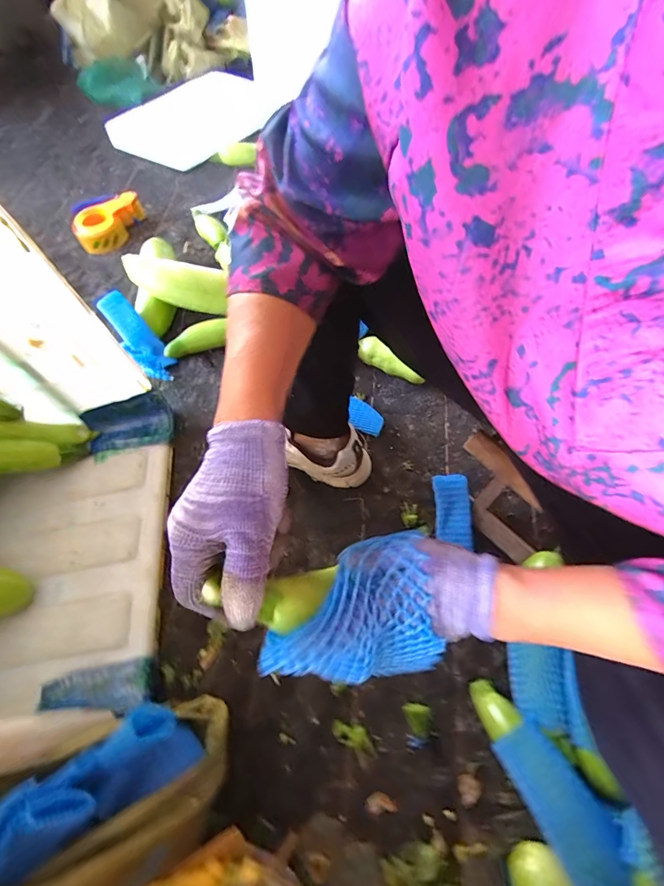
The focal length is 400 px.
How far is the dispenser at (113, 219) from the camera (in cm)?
94.7
